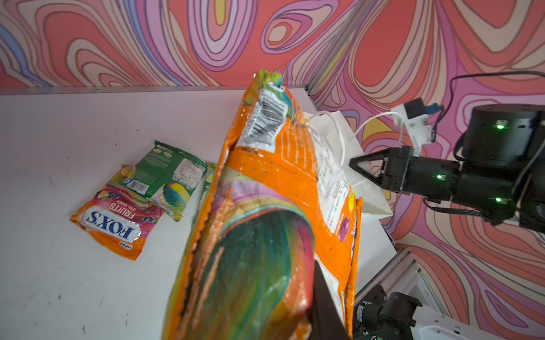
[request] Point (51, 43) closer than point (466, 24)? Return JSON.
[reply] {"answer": true}
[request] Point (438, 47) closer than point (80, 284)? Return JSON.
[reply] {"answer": false}
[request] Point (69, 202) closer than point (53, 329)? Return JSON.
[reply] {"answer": false}
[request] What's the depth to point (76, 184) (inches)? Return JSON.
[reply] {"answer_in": 15.1}
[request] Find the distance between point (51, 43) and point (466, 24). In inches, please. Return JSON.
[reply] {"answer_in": 37.1}
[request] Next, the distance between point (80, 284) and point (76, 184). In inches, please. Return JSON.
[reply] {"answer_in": 7.0}
